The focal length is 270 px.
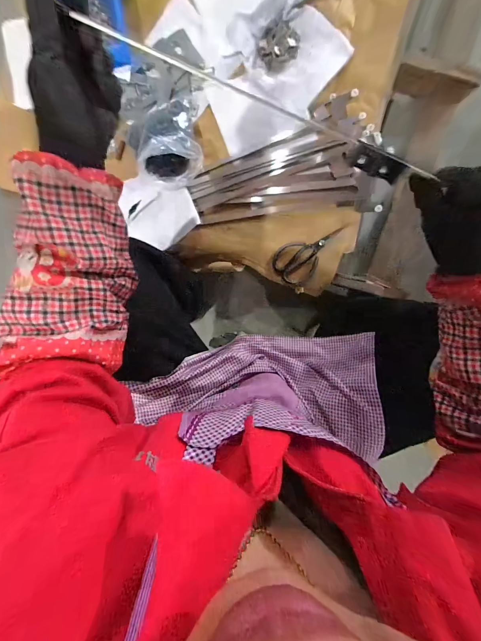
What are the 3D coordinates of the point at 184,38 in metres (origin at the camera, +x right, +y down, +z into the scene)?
(-0.132, -0.659, 0.612)

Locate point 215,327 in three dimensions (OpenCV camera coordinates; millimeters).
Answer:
(-77, 18, 833)

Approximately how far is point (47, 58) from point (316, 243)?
0.574 m

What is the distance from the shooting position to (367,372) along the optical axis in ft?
1.443

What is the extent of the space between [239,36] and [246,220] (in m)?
0.382

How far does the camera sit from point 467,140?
2.793ft

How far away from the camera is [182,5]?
601 mm

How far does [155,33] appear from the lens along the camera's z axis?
0.606m

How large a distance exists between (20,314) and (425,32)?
1.082 m

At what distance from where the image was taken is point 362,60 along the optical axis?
2.087 ft

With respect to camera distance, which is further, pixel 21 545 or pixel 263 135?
pixel 263 135

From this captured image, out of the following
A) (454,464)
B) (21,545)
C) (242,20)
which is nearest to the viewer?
(21,545)

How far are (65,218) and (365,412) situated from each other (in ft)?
1.530

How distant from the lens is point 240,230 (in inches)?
26.70

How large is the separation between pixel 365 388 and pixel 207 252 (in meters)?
0.474

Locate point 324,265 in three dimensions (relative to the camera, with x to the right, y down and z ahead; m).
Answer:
(0.212, -0.140, 0.684)

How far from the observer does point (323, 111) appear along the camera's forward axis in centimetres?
62.2

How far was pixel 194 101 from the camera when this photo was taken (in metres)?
0.626

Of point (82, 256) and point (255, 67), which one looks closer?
point (82, 256)

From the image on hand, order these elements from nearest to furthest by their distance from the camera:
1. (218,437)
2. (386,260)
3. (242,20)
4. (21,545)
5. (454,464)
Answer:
(21,545) → (218,437) → (454,464) → (242,20) → (386,260)

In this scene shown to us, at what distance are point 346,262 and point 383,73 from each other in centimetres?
45.5

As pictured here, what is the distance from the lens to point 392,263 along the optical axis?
754mm

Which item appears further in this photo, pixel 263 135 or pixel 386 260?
pixel 386 260
